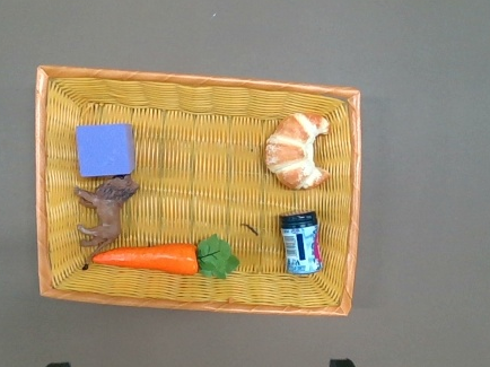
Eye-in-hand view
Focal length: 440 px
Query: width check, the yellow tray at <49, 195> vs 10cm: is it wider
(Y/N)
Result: Y
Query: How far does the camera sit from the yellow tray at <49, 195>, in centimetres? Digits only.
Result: 52.5
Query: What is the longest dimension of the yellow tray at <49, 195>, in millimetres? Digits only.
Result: 390
